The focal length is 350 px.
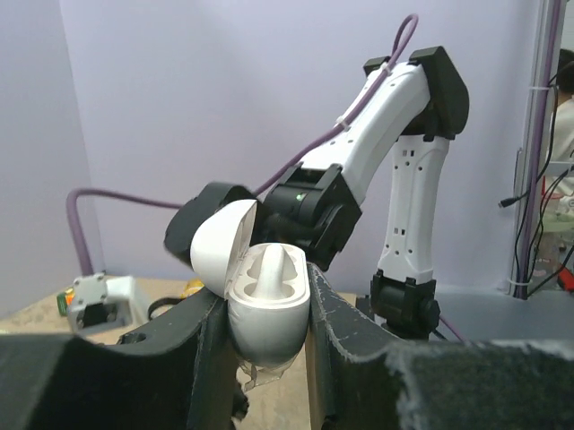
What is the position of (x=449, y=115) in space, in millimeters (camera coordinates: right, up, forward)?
(188, 123, 417)

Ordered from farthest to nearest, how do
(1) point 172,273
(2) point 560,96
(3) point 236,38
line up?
(1) point 172,273 > (3) point 236,38 > (2) point 560,96

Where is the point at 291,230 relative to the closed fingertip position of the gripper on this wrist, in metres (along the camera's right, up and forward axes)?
(0.008, 0.014, 0.140)

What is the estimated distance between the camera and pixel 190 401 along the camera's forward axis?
0.202 feet

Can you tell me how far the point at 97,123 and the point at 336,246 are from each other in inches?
32.59

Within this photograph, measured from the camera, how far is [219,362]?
87mm

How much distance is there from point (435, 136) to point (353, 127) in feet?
0.456

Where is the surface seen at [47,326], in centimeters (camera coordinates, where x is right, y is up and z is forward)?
(-47.4, -21.1, 67.0)

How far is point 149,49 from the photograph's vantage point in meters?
0.801

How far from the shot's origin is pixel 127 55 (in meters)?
0.817

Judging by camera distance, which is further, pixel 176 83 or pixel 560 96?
pixel 176 83

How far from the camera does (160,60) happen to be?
802 millimetres

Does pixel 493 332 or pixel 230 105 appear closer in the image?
pixel 493 332

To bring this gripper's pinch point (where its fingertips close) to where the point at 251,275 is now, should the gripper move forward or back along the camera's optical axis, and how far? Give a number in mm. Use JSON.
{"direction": "back", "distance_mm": 39}

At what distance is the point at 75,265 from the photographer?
882 millimetres

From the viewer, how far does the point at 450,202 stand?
0.740m

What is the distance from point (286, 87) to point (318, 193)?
0.525m

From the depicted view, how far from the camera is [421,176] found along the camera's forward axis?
1.464 feet

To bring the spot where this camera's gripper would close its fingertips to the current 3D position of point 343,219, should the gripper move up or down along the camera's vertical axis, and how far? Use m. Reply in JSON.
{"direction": "up", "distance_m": 0.023}

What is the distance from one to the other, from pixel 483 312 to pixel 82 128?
1.019 meters

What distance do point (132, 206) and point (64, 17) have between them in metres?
0.475

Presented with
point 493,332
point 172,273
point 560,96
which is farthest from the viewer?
point 172,273

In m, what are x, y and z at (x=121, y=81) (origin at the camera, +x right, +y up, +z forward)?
(-0.413, 0.329, 0.836)

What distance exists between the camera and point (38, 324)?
0.678 meters

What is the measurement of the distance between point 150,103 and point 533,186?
850 millimetres

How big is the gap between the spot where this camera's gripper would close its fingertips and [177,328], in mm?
69

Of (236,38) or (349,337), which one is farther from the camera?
(236,38)
